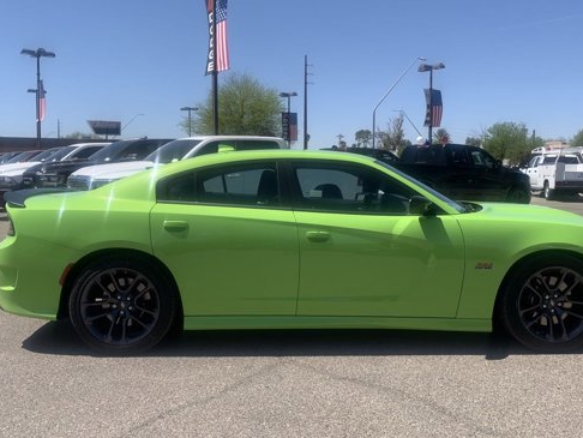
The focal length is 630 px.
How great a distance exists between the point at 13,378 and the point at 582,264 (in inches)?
160

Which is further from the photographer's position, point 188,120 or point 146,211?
point 188,120

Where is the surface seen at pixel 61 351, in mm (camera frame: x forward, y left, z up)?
(4802, 1720, -989)

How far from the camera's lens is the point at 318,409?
3695 millimetres

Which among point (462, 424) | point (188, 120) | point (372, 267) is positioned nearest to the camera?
point (462, 424)

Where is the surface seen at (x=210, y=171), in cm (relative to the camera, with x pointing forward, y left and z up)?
(478, 61, 36)

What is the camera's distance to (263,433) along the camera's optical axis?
3423 mm

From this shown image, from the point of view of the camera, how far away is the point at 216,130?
18356 mm

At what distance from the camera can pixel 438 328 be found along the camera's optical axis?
4.60 metres

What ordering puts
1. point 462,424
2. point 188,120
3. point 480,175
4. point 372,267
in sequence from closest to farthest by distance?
point 462,424, point 372,267, point 480,175, point 188,120

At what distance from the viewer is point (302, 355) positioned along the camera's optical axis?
15.1 feet

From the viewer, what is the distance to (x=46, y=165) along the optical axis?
47.6 feet

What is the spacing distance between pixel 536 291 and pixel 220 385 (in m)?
2.40

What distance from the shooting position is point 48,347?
489cm

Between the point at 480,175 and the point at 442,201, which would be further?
the point at 480,175

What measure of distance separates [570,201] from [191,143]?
17049 mm

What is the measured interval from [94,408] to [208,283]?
1.16m

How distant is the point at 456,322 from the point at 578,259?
1.01 meters

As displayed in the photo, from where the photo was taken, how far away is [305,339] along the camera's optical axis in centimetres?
496

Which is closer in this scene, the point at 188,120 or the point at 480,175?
the point at 480,175

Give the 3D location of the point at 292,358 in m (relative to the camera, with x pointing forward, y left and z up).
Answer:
(4.55, -0.01, -1.01)

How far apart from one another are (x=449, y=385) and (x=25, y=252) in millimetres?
3116

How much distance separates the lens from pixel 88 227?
4569mm
